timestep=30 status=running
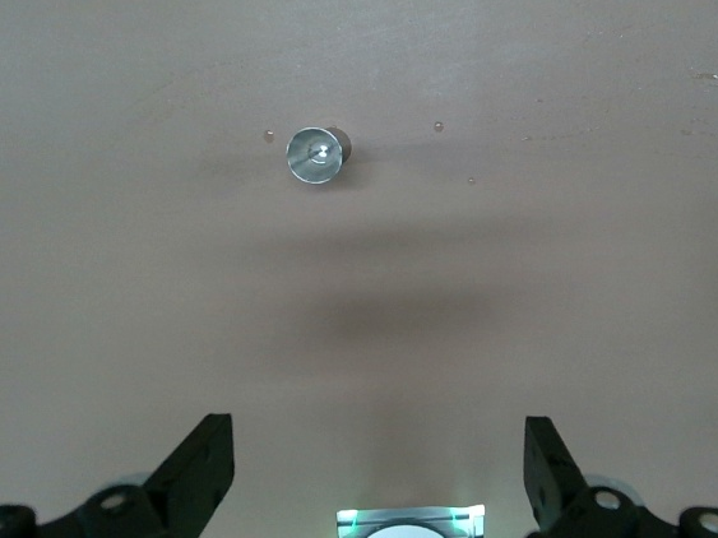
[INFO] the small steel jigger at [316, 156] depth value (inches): 17
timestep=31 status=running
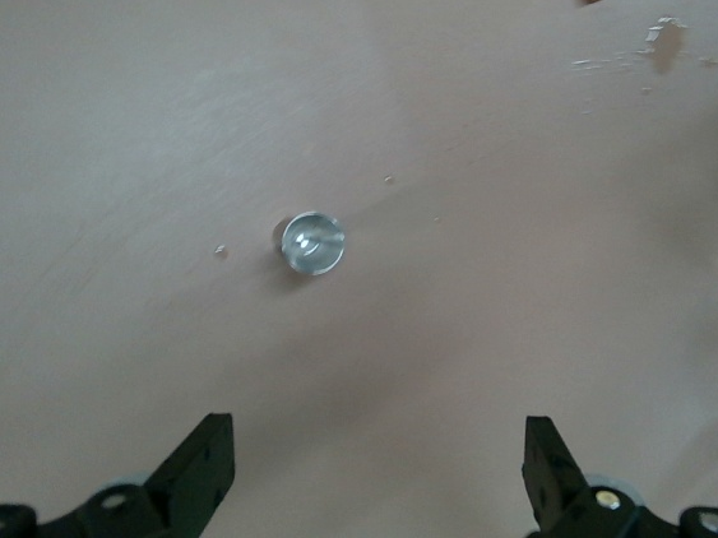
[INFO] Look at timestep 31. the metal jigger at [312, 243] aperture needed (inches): 2
